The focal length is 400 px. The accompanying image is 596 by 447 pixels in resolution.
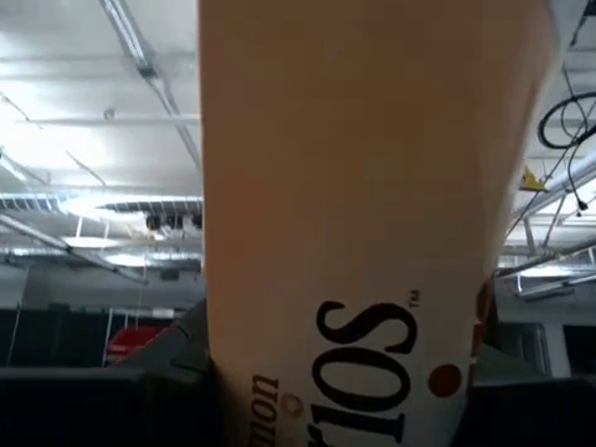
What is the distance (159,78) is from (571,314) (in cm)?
490.3

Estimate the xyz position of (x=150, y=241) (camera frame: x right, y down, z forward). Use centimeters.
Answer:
(-176.4, 21.5, 468.5)

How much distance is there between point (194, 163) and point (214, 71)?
12.106ft

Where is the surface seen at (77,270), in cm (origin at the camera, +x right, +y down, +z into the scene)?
(-268.5, 56.6, 467.9)

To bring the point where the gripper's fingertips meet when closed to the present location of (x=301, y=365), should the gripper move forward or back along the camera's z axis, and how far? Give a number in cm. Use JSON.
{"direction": "back", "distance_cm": 5.1}

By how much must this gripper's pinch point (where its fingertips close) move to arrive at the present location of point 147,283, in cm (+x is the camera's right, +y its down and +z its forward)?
(-181.0, 70.0, 456.6)

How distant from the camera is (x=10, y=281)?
452.6 cm

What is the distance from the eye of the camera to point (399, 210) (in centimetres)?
5.3

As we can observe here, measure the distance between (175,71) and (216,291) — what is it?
2.832 metres

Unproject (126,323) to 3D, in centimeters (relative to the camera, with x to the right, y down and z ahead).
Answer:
(-197.7, 114.8, 445.6)

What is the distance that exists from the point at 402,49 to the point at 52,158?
163.92 inches

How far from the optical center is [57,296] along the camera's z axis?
4.501m

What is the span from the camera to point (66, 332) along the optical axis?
433.4 cm

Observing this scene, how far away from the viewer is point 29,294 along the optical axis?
4477mm

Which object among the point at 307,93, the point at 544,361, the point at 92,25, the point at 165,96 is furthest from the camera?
the point at 544,361

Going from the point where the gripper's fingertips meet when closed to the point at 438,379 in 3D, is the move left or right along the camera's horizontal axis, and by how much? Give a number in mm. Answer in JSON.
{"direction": "right", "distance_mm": 18}

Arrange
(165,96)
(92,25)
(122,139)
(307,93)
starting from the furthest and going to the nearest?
(122,139)
(165,96)
(92,25)
(307,93)

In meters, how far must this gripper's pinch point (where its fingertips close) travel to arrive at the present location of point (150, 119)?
3.187

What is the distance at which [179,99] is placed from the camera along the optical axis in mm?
2826

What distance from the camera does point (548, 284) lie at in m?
4.862

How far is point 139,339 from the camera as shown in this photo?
14.224ft

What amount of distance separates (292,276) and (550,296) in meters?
5.618

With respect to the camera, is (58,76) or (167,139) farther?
(167,139)

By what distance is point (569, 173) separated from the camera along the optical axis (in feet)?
10.800

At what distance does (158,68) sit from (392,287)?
9.351ft
